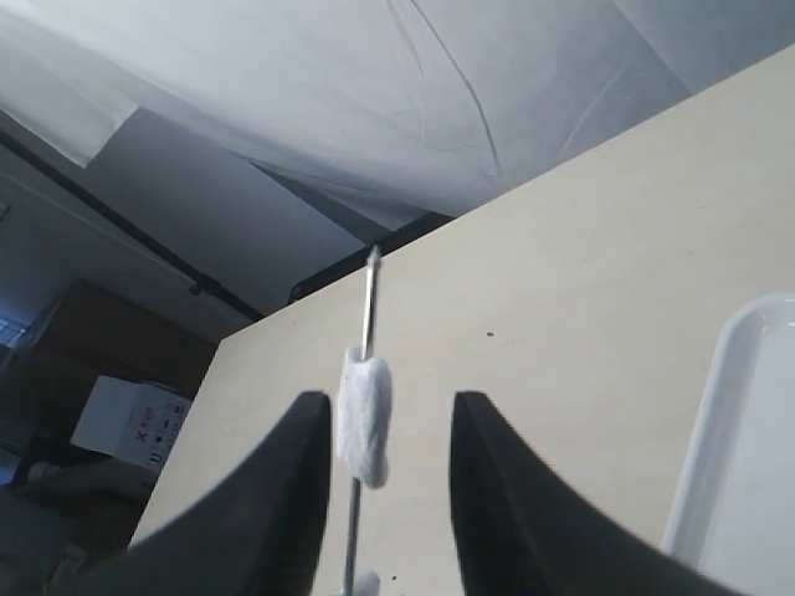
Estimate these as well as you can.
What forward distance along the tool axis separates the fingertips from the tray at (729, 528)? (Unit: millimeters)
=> 147 mm.
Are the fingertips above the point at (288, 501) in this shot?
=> Yes.
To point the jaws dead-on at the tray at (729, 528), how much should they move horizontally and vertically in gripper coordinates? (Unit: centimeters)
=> Right 17.3 cm, down 16.1 cm.
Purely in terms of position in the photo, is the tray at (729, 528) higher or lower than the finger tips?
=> Lower.
